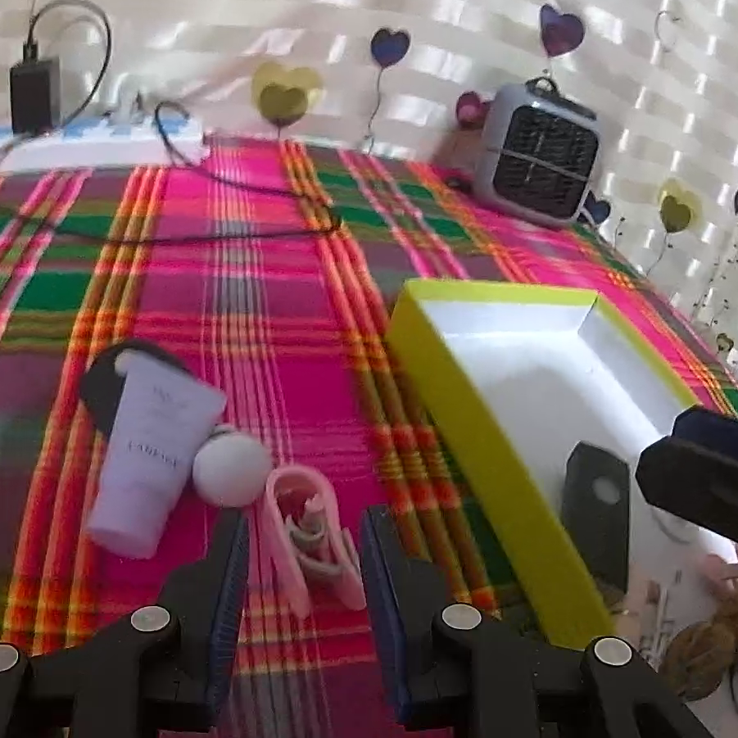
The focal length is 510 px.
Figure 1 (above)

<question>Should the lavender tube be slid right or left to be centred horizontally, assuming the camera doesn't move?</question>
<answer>right</answer>
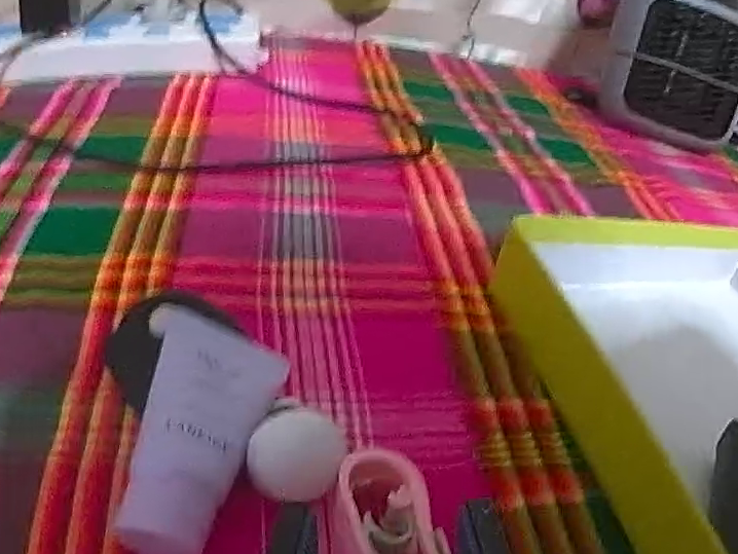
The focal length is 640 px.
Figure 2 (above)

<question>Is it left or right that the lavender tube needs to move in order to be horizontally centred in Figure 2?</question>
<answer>right</answer>
